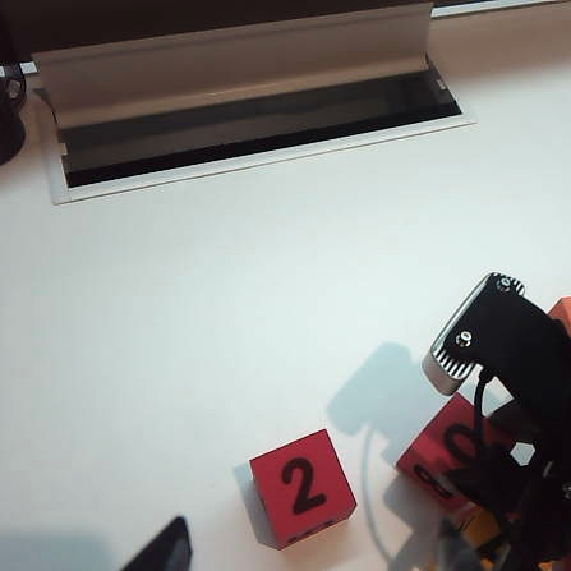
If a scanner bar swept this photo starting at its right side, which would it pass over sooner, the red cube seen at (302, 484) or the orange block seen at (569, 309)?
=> the orange block
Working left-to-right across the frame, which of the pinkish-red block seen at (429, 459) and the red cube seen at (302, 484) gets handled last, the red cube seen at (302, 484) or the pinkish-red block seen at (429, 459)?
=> the pinkish-red block
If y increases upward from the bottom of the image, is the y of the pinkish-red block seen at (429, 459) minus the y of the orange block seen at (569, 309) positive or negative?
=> negative
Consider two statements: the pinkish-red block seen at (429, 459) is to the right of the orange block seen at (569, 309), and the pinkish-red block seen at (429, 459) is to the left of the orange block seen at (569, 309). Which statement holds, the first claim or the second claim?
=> the second claim
